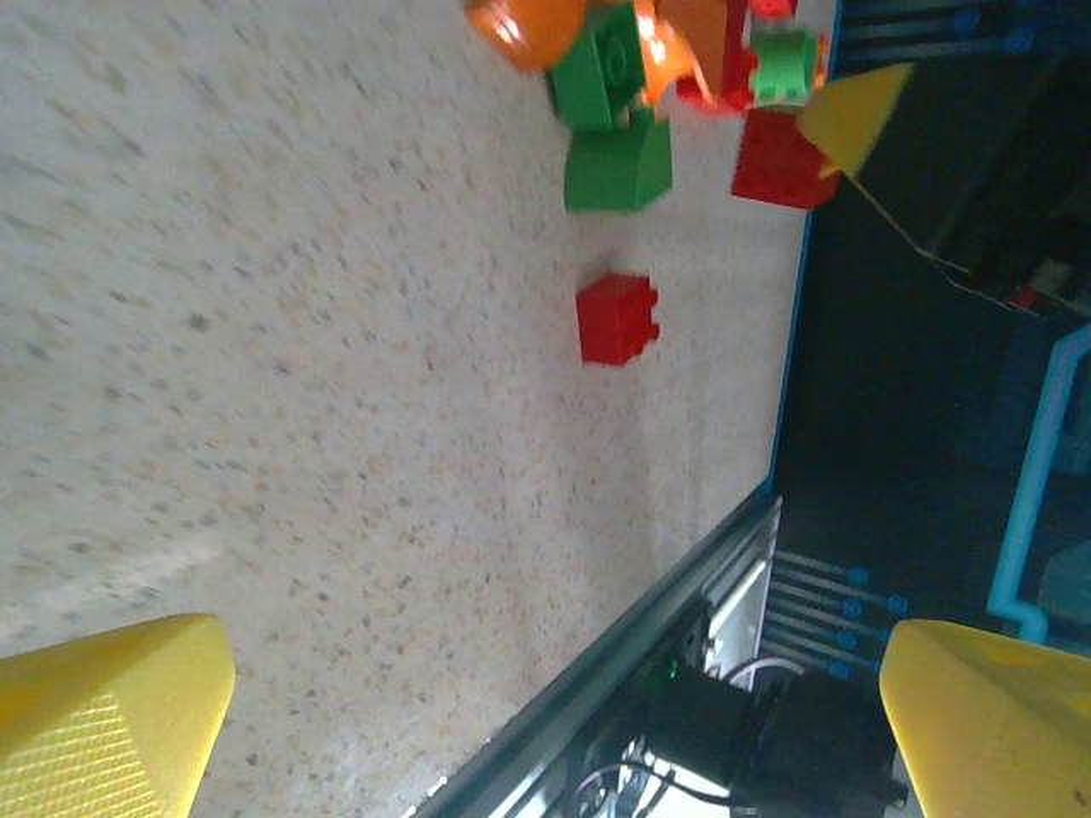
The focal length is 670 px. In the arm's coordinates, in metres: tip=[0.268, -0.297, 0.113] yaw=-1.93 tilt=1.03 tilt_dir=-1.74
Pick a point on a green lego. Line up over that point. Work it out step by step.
Green lego: pixel (597, 77)
Where the gripper would land: (160, 489)
Error right in the image: about 0.148 m
Error up in the image: about 0.098 m
Image right, in the arm's axes = (cos(yaw), sin(yaw)) = (cos(-1.93), sin(-1.93)) = (-0.352, -0.936)
Image up, in the arm's axes = (-sin(yaw), cos(yaw)) = (0.936, -0.352)
Move = error right * image right + error up * image up = 0.148 * (-0.352, -0.936) + 0.098 * (0.936, -0.352) = (0.040, -0.173) m
Goal = tip + move = (0.268, -0.297) + (0.040, -0.173) = (0.308, -0.470) m
Distance to move = sqrt(0.040^2 + (-0.173)^2) = 0.178 m
Lined up to begin with (within 0.02 m)? 0.178 >= 0.02, so no
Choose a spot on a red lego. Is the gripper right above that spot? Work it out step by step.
Red lego: pixel (616, 305)
Where the gripper would land: (160, 489)
Error right in the image: about 0.177 m
Error up in the image: about 0.018 m
Image right, in the arm's axes = (cos(yaw), sin(yaw)) = (cos(-1.93), sin(-1.93)) = (-0.352, -0.936)
Image up, in the arm's axes = (-sin(yaw), cos(yaw)) = (0.936, -0.352)
Move = error right * image right + error up * image up = 0.177 * (-0.352, -0.936) + 0.018 * (0.936, -0.352) = (-0.045, -0.172) m
Goal = tip + move = (0.268, -0.297) + (-0.045, -0.172) = (0.223, -0.469) m
Distance to move = sqrt((-0.045)^2 + (-0.172)^2) = 0.178 m
Lined up (within 0.02 m)? 0.178 >= 0.02, so no
